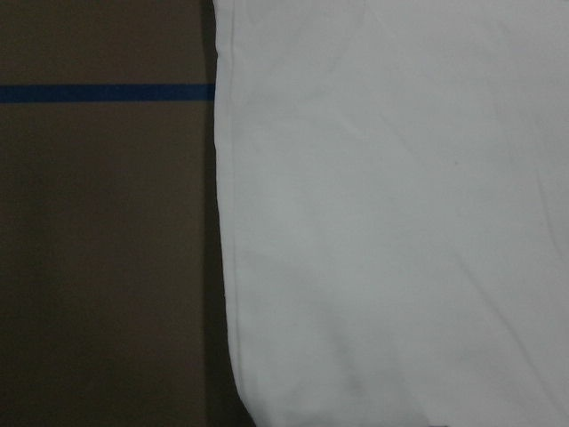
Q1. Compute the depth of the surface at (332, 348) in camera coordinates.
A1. 17.6 centimetres.

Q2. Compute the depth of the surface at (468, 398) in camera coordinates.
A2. 17.8 centimetres.

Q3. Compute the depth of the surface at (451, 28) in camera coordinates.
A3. 24.7 centimetres.

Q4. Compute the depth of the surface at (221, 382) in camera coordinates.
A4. 16.8 centimetres.

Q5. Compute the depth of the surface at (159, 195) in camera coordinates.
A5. 19.3 centimetres.

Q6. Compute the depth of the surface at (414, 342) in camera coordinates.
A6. 18.2 centimetres.

